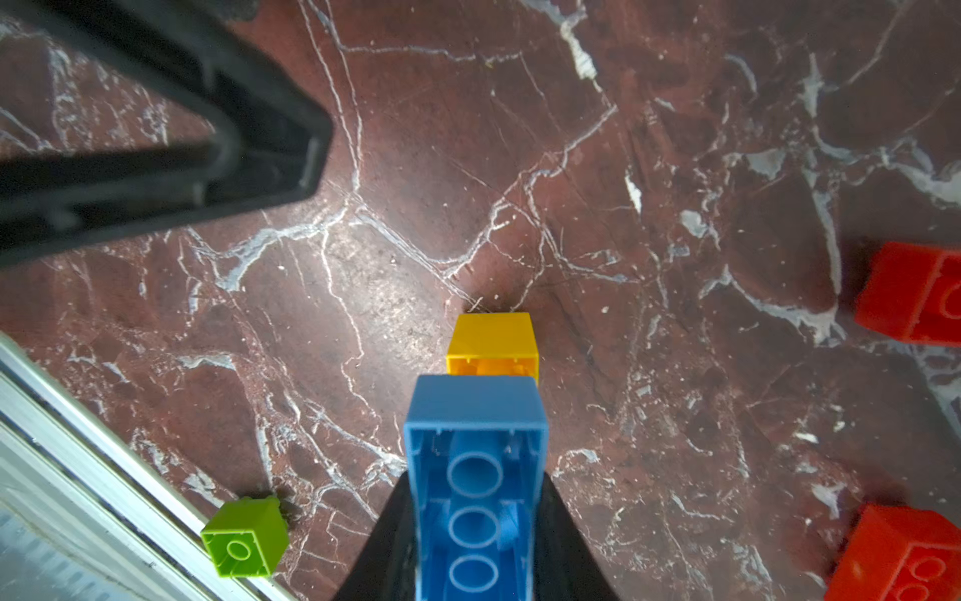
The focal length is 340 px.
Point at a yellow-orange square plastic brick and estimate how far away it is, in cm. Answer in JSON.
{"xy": [492, 332], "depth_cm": 13.3}
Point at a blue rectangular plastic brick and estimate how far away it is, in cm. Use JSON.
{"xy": [476, 447], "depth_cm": 7.7}
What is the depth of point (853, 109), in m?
0.12
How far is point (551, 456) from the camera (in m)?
0.18
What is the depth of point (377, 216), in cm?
14.8
